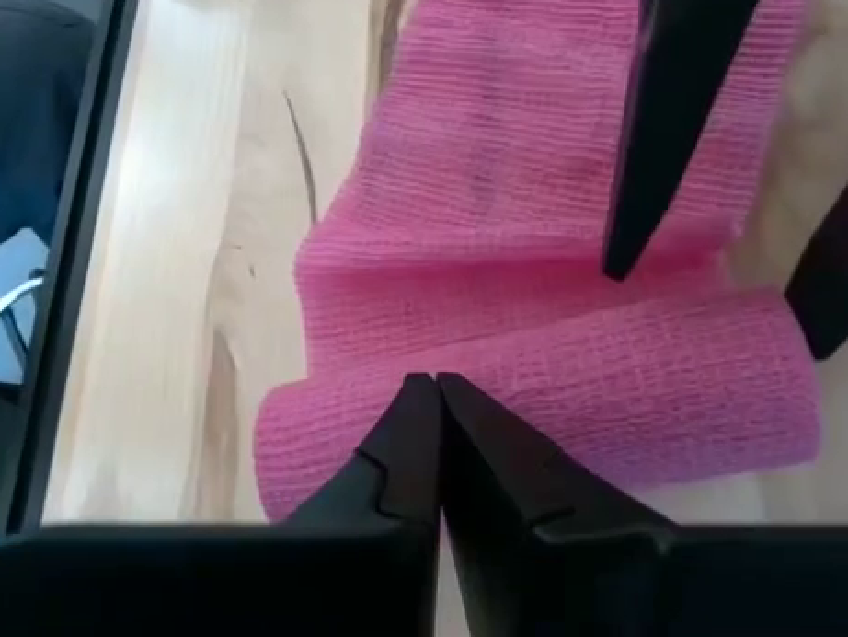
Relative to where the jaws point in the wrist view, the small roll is 0.7 centimetres up.
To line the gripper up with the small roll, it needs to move 3.7 centimetres right.
